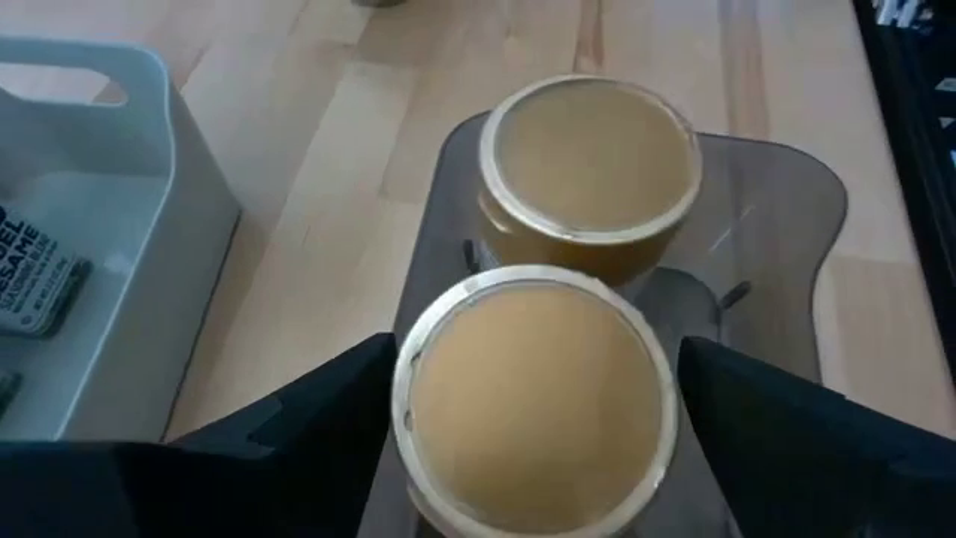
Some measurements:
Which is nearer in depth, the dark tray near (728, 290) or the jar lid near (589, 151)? the jar lid
